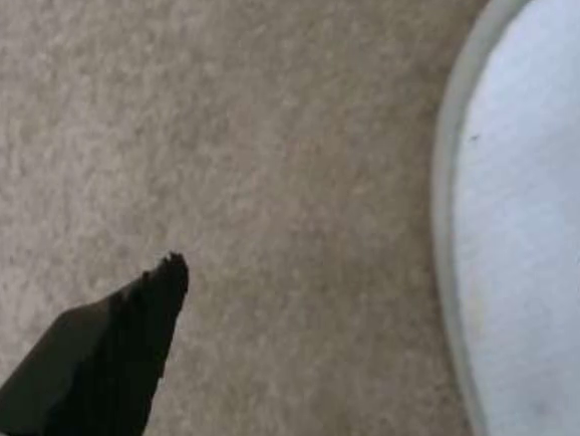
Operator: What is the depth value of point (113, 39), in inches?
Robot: 8.7 inches
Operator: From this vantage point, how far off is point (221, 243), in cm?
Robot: 21.7 centimetres
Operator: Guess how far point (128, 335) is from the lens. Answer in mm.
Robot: 101 millimetres
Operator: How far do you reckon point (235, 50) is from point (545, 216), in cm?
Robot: 12.3 centimetres
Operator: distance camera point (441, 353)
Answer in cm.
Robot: 18.6 centimetres
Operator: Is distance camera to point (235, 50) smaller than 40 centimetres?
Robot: yes
